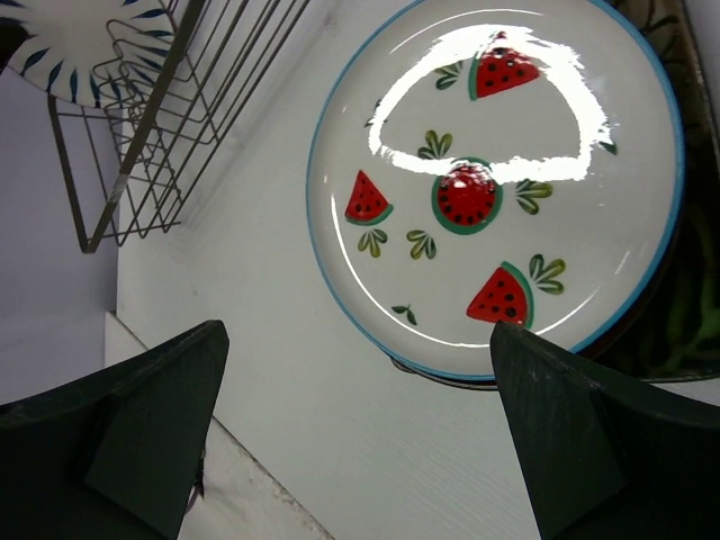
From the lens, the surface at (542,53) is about twenty-one centimetres away.
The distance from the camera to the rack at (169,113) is fifty-six centimetres.
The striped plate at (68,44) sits forty-seven centimetres from the camera.
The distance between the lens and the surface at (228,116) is forty-eight centimetres.
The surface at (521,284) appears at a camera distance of twenty-two centimetres.
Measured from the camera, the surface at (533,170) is twenty-two centimetres away.
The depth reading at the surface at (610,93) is nineteen centimetres.
